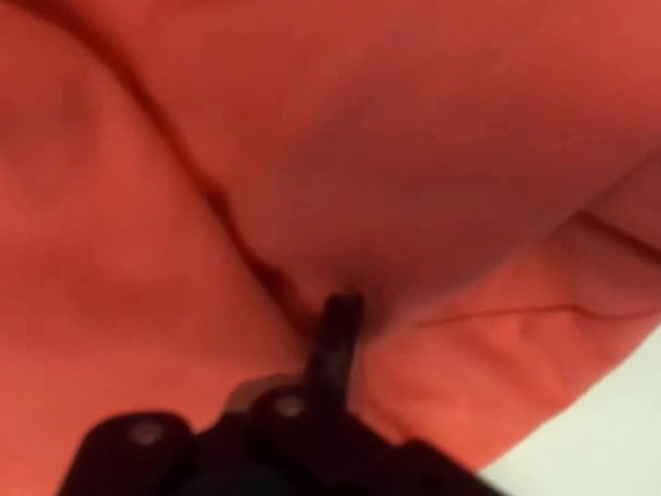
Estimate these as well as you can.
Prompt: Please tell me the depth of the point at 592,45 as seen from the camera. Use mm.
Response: It's 141 millimeters away.

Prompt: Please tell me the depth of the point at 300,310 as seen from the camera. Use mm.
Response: It's 166 millimeters away.

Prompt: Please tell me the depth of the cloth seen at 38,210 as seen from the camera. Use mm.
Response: It's 158 millimeters away.

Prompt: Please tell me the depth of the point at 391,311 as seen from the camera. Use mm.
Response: It's 160 millimeters away.

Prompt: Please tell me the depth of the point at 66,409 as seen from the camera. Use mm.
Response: It's 168 millimeters away.

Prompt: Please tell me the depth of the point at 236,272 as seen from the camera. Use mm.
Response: It's 164 millimeters away.

